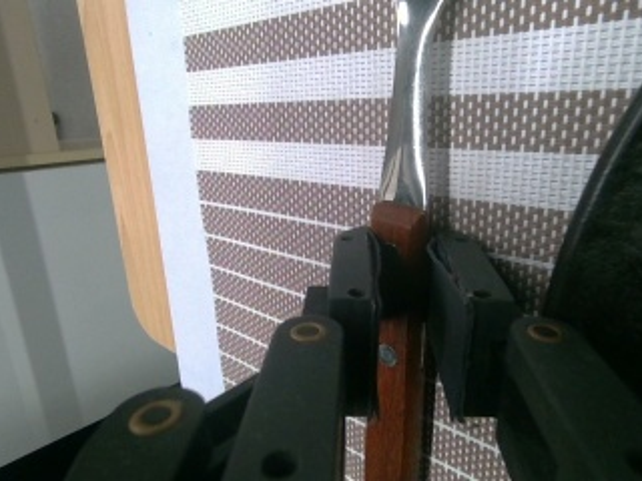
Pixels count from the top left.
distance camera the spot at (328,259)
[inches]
5.2 inches

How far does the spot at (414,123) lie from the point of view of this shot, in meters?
0.097 meters

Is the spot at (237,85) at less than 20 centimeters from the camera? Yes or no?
Yes

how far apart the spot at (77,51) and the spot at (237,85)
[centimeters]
128.3 centimeters

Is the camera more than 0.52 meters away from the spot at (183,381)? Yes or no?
No

